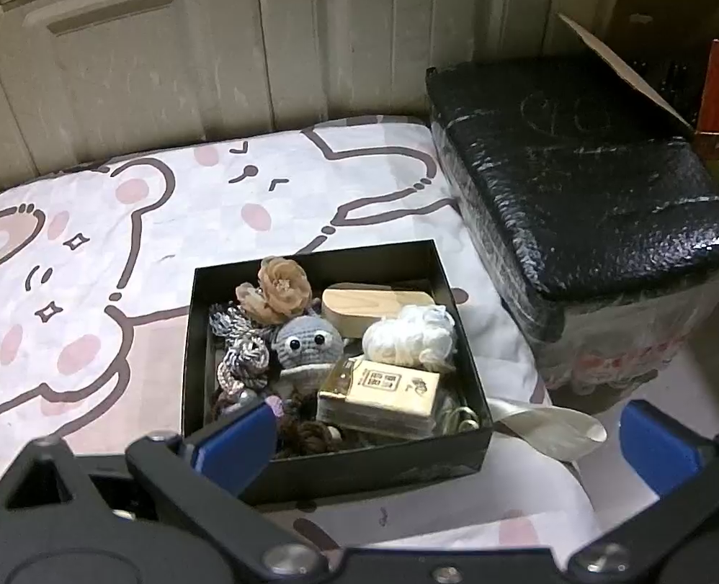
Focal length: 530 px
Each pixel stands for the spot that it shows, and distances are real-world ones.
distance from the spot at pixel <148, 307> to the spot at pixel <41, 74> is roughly 0.343 m
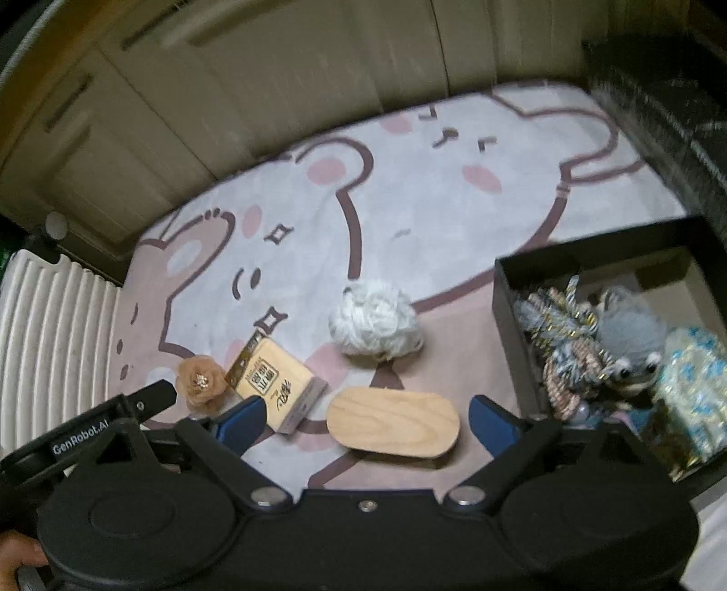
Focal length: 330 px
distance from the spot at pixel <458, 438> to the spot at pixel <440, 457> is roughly 0.021 m
